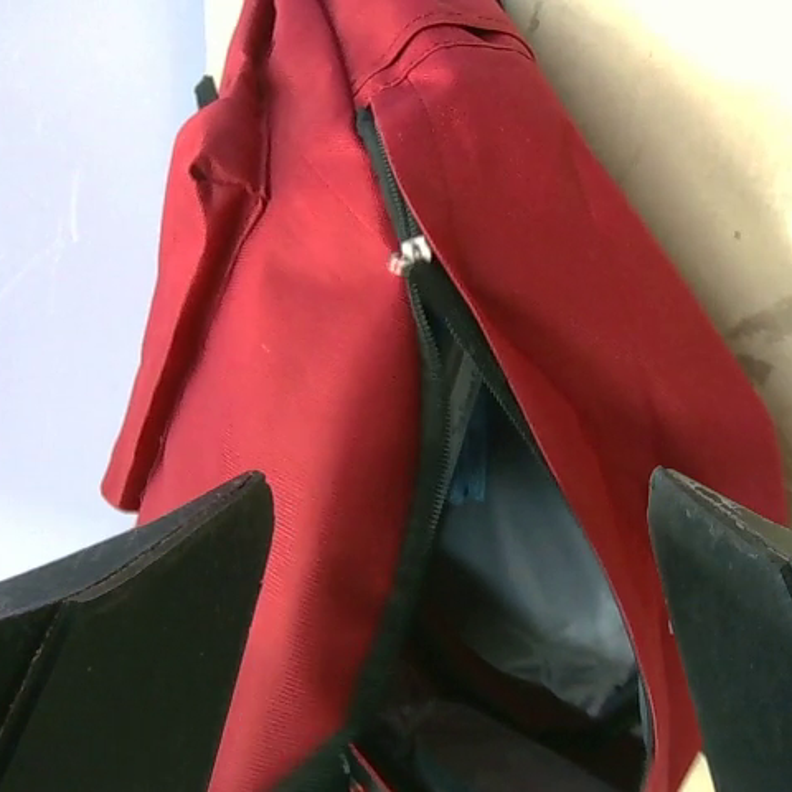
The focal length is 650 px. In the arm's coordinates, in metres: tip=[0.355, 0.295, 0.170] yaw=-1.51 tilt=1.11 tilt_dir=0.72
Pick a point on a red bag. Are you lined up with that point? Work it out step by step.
Red bag: pixel (282, 370)
Spot straight below the gripper: (587, 462)
Error right in the image ≈ -0.090 m
Error up in the image ≈ 0.023 m
Image right, in the arm's axes = (cos(yaw), sin(yaw)) = (cos(-1.51), sin(-1.51)) = (0.061, -0.998)
Image up, in the arm's axes = (-sin(yaw), cos(yaw)) = (0.998, 0.061)
Move = error right × image right + error up × image up = -0.090 × (0.061, -0.998) + 0.023 × (0.998, 0.061) = (0.017, 0.091) m
Goal = tip + move = (0.355, 0.295) + (0.017, 0.091) = (0.372, 0.386) m
Length of the move = √(0.017² + 0.091²) = 0.093 m
Lined up (within 0.02 m)? 0.093 ≥ 0.02, so no
